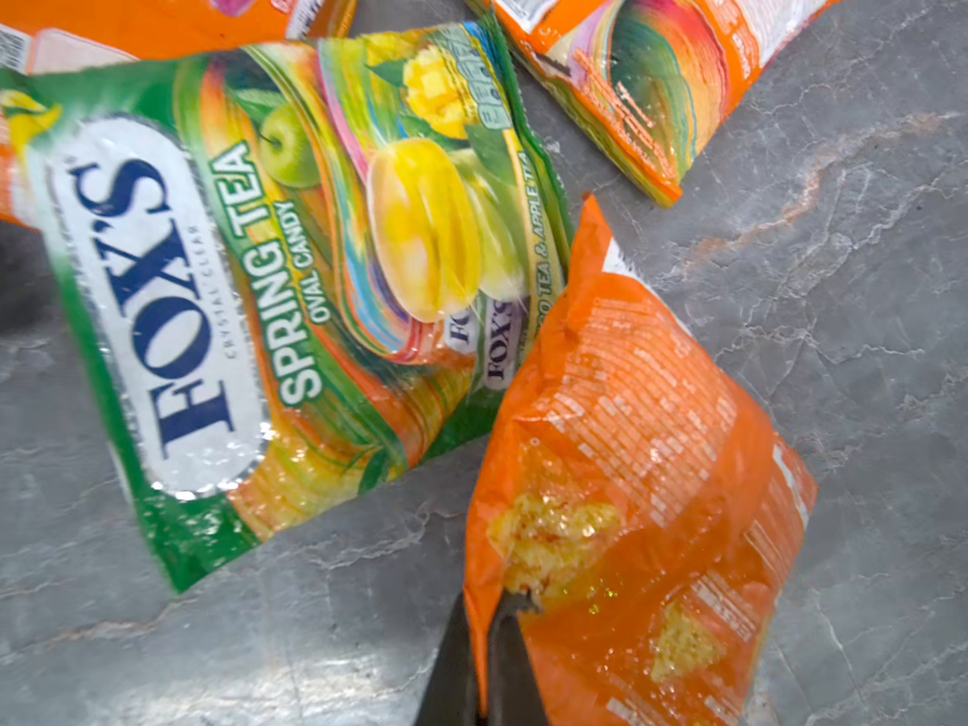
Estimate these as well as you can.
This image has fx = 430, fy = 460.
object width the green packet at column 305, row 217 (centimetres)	14.7
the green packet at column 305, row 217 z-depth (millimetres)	123
